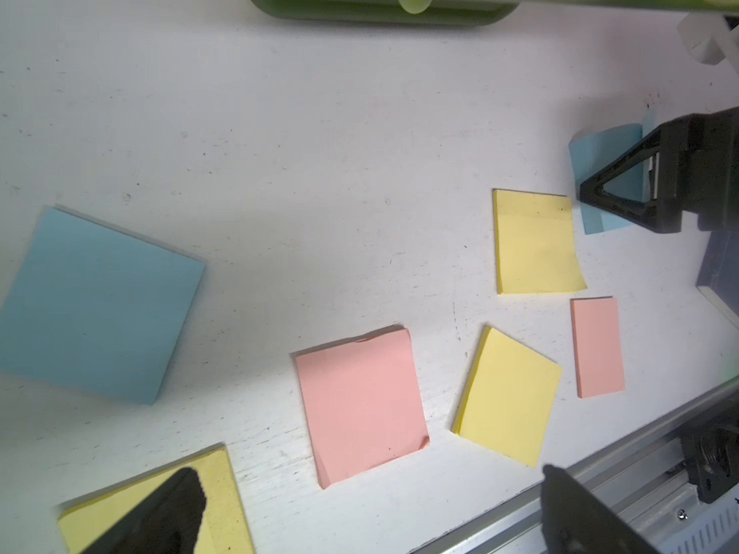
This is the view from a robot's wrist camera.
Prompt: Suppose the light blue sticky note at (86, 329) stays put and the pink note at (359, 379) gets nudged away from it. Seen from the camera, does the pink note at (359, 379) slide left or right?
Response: right

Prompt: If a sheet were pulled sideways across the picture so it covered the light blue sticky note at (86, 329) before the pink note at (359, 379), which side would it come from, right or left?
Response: left

